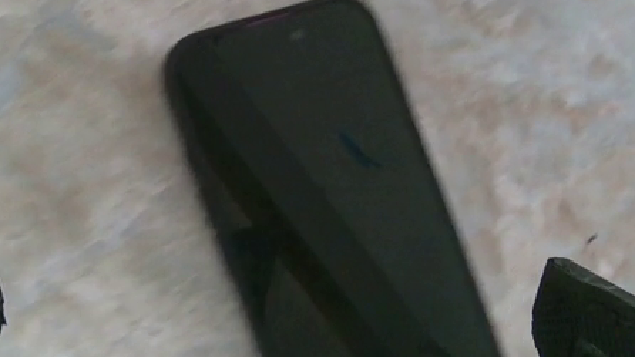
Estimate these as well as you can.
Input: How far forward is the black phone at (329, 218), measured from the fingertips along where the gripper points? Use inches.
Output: 2.5 inches
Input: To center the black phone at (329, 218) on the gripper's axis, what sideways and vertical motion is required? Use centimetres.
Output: right by 1.9 centimetres; down by 3.6 centimetres
